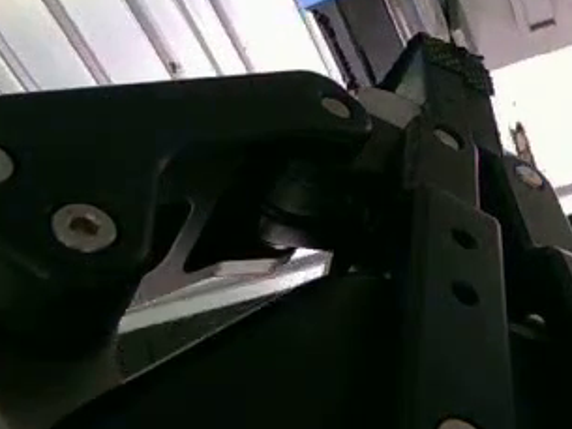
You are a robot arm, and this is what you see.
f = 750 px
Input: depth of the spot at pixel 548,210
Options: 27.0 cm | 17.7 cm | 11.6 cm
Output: 11.6 cm
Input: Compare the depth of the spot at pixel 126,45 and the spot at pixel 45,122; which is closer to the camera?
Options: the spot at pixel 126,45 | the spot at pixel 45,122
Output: the spot at pixel 45,122
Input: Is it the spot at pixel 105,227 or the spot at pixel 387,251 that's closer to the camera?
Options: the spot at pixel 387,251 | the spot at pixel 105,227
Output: the spot at pixel 105,227
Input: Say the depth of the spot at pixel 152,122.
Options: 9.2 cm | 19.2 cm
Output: 9.2 cm
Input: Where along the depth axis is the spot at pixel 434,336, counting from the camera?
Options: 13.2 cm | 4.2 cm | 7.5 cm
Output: 7.5 cm
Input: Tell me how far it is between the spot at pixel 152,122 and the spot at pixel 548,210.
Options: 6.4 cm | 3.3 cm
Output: 6.4 cm
